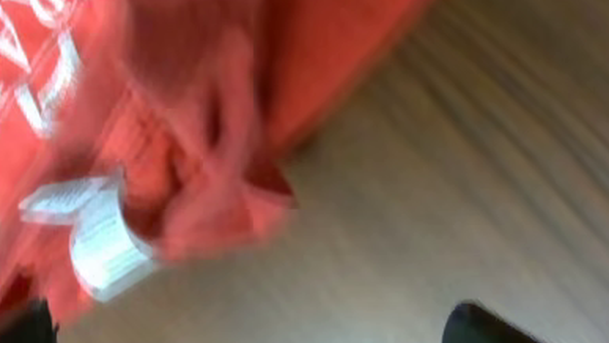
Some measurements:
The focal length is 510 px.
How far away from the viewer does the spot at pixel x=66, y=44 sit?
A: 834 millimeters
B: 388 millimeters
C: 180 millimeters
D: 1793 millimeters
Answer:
C: 180 millimeters
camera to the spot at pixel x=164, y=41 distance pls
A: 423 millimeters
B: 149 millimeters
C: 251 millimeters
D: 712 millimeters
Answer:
B: 149 millimeters
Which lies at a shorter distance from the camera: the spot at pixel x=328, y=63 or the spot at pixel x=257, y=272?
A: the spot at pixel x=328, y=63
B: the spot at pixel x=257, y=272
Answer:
A: the spot at pixel x=328, y=63
